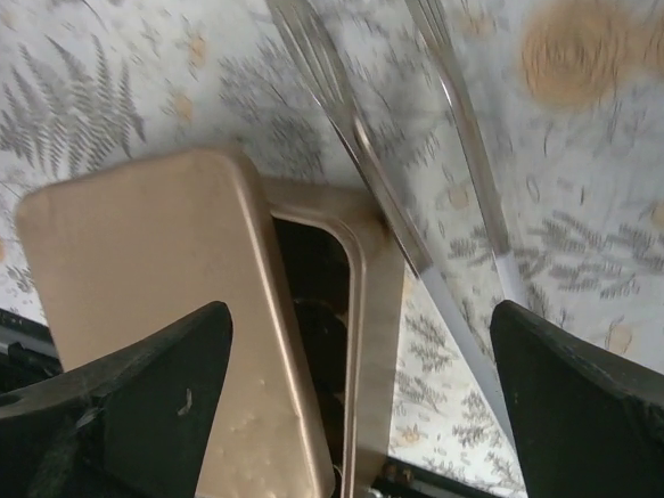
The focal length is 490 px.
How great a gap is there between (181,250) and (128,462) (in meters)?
0.157

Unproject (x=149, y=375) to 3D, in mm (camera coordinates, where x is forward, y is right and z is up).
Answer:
(96, -34, -24)

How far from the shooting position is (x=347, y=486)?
24.8 centimetres

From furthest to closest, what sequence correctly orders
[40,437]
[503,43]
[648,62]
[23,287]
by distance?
[23,287] → [503,43] → [648,62] → [40,437]

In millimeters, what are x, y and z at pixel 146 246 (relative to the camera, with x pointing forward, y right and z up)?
(248, -91, 1)

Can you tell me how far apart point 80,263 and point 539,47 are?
0.256m

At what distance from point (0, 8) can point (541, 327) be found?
404mm

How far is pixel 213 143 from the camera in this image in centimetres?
29.6

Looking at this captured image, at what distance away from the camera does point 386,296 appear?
244 millimetres

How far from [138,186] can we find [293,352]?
4.26 inches

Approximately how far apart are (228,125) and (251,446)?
0.174 meters

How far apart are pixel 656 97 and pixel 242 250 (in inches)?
7.14

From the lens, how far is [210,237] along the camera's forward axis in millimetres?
225

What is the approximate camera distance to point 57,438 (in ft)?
0.225

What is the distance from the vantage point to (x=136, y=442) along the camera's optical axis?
90 millimetres

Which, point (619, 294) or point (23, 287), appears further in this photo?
point (23, 287)

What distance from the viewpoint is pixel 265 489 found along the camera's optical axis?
247 millimetres

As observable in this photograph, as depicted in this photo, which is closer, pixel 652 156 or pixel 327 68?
pixel 652 156

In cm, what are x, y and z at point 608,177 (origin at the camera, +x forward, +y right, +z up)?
(20.3, 11.9, 3.1)

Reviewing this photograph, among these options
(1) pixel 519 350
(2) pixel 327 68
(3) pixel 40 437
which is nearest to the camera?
(3) pixel 40 437

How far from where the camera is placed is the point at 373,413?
26.0cm

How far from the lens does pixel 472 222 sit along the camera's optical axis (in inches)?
9.34

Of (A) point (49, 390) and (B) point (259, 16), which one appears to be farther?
(B) point (259, 16)
